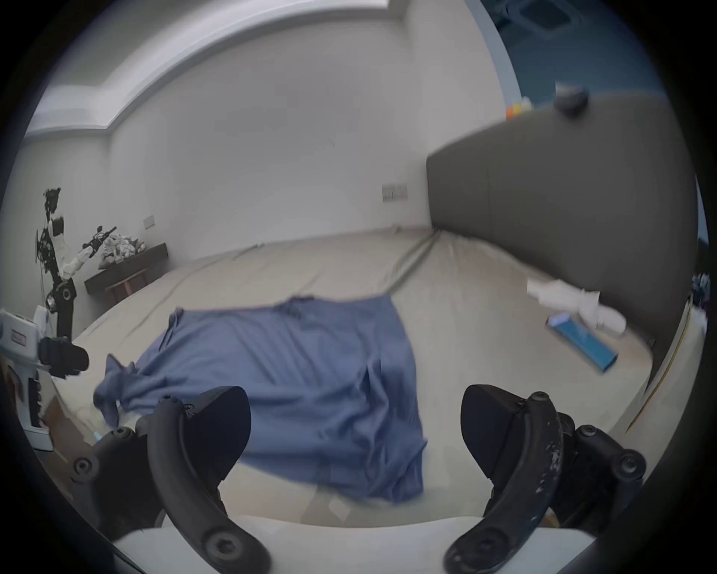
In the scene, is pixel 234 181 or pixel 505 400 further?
pixel 234 181

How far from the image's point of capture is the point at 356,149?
1236 millimetres

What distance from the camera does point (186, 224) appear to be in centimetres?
132.9

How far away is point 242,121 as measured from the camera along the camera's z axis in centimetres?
106.9

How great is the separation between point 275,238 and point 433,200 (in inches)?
44.84

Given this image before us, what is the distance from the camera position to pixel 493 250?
70.4 centimetres

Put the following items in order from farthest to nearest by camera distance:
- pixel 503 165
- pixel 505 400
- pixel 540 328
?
pixel 503 165 > pixel 540 328 > pixel 505 400

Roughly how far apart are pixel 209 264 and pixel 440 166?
153.7 cm

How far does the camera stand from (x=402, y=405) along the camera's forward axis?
0.720 ft

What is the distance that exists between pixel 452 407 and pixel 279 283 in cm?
59.1

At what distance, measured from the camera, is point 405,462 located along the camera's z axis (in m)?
0.154

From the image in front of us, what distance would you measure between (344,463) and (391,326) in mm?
235

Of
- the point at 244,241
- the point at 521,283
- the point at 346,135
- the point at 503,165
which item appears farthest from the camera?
the point at 244,241

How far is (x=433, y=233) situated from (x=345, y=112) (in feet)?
3.345

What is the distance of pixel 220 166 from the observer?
1191 mm

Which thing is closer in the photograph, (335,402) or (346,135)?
(335,402)

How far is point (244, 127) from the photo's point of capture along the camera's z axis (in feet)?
3.587

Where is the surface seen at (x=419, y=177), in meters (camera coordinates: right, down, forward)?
(0.430, -0.774, 1.324)

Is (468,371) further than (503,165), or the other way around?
(503,165)

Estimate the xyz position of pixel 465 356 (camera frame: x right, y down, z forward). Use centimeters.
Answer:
(16.0, 10.2, 28.0)

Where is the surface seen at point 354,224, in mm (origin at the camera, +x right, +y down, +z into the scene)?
(-29, -445, 1445)

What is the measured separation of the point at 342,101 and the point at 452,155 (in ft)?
2.835

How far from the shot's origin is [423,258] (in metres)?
0.717
